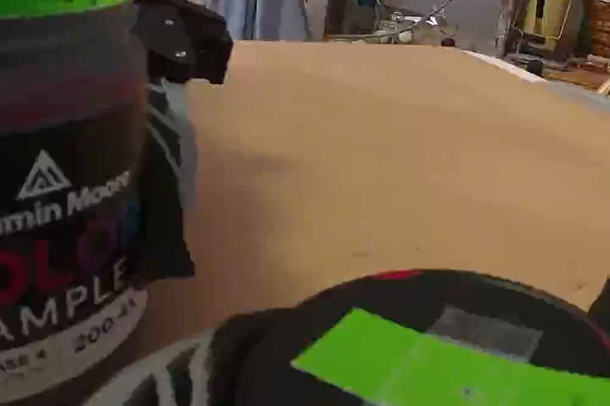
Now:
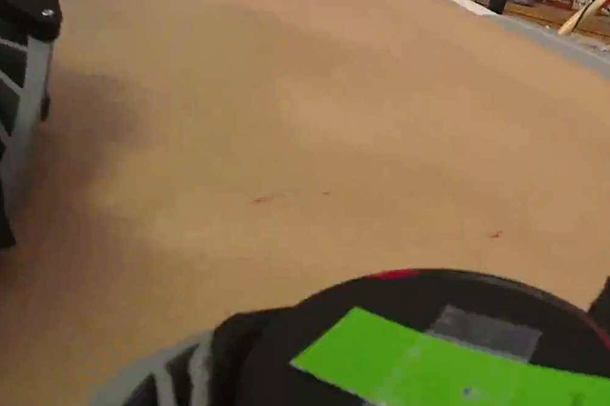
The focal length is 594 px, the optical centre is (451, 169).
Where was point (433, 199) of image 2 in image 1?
[509, 251]
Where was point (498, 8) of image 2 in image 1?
[536, 72]
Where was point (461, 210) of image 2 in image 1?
[537, 261]
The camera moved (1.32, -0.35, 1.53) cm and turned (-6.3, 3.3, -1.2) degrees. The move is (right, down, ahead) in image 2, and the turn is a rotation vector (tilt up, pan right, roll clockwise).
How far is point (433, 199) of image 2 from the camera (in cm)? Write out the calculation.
In image 1: (509, 251)
Lens distortion: small
Without the rotation = (509, 251) rotated by (6.3, -3.3, 1.2) degrees = (473, 186)
Parallax in x = 473 - 433 = 40 px
Pixels from centre = 473 - 451 = 22 px
Depth = (focal length * move right - pixels from centre * move ahead) / parallax = (594 * 1.32 - 22 * 1.53) / 40 = (784.08 - 33.66) / 40 = 750.42 / 40 = 18.8 cm
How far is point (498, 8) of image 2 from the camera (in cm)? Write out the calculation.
In image 1: (536, 72)
Lens distortion: small
Without the rotation = (536, 72) rotated by (6.3, -3.3, 1.2) degrees = (506, 6)
Parallax in x = 506 - 498 = 8 px, too small to triangulate
Depth by eye ≈ 106.1 cm
